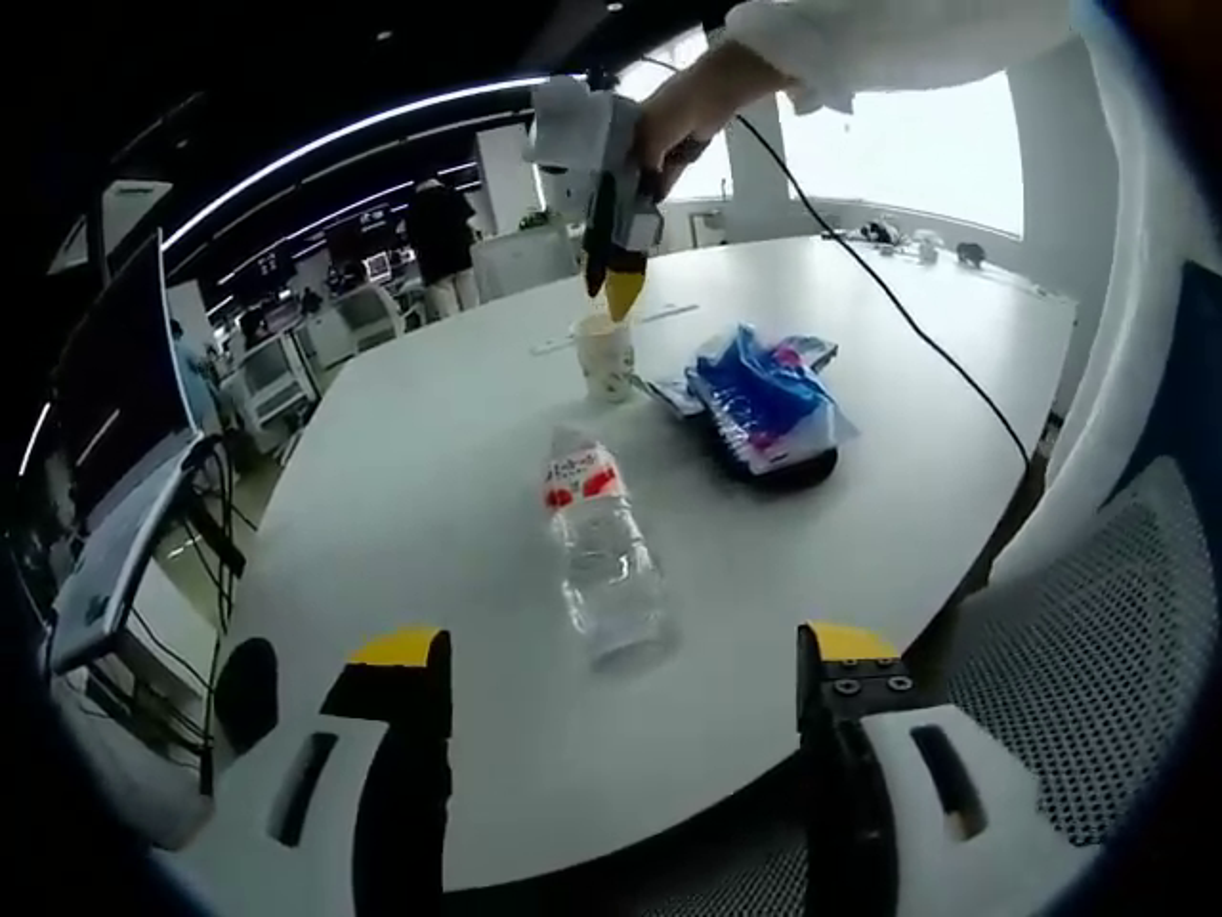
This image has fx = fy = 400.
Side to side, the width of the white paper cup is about 5.3 cm.
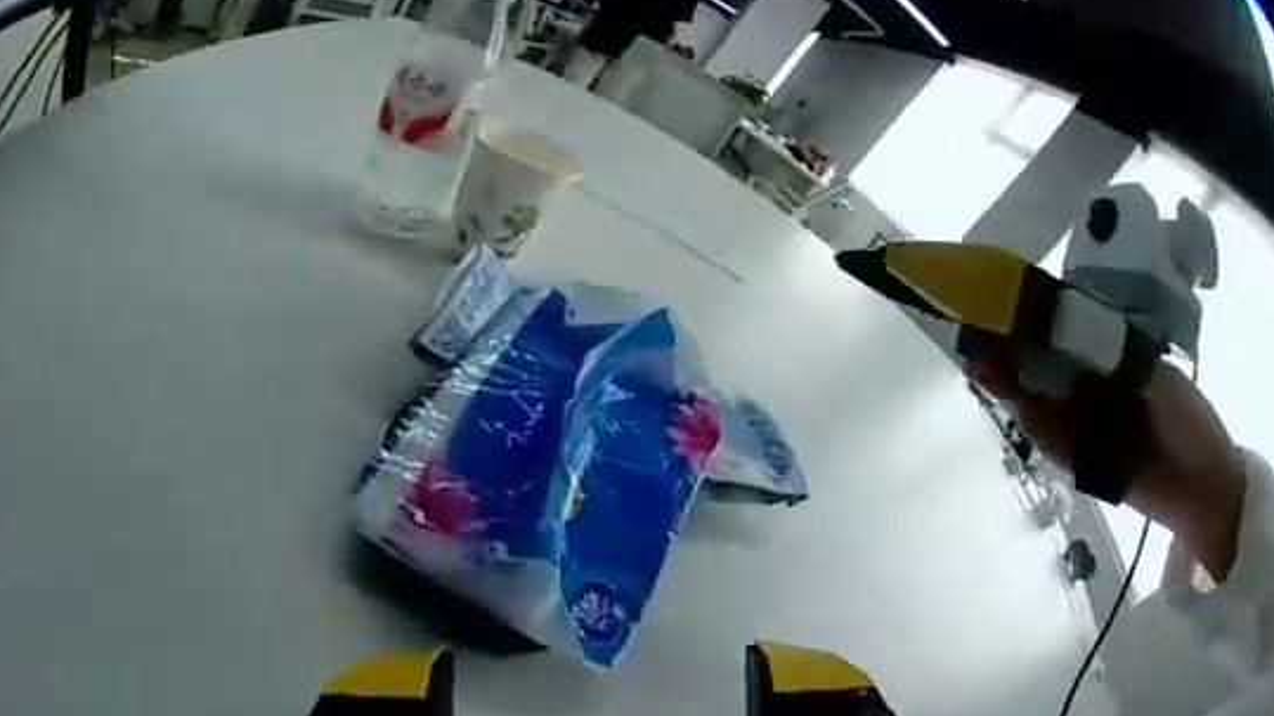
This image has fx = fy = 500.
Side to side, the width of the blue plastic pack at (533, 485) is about 10.9 cm.
